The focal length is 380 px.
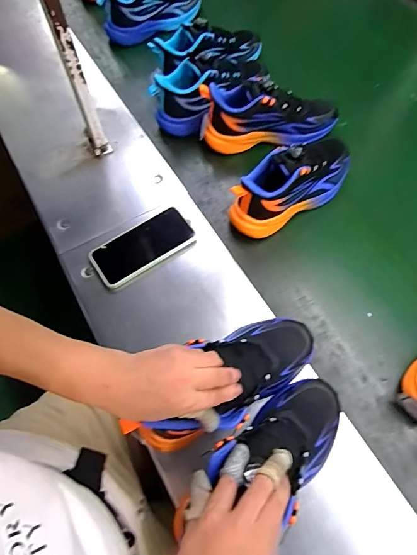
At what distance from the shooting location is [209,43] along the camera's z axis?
29.20 inches

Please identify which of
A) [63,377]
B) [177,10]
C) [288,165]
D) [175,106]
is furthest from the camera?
[177,10]

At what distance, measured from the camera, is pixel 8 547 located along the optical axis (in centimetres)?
22.2

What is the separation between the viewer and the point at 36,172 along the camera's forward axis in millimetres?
689

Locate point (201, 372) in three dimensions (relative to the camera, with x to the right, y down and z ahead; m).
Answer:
(-0.006, 0.090, 0.363)

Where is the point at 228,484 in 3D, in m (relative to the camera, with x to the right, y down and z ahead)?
(0.018, 0.191, 0.352)

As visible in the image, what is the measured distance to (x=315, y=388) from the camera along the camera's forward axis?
460mm

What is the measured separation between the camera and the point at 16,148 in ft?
2.329

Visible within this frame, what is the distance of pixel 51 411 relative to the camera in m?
0.522

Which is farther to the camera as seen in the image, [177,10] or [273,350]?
[177,10]

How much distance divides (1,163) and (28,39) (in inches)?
15.45

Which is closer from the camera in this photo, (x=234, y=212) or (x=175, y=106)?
(x=234, y=212)

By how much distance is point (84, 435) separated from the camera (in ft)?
1.622

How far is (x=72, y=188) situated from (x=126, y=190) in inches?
3.84

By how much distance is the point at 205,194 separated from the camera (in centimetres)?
68.2

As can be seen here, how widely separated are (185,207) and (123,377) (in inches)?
14.32

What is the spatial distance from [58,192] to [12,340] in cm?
39.9

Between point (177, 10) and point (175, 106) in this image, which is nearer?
point (175, 106)

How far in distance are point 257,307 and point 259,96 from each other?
351 millimetres

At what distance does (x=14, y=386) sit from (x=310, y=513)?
0.425 metres

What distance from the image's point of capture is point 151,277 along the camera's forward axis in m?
0.594

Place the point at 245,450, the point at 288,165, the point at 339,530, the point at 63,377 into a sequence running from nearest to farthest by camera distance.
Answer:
the point at 63,377 → the point at 245,450 → the point at 339,530 → the point at 288,165

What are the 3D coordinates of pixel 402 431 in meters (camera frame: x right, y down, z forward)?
(0.258, 0.206, 0.511)
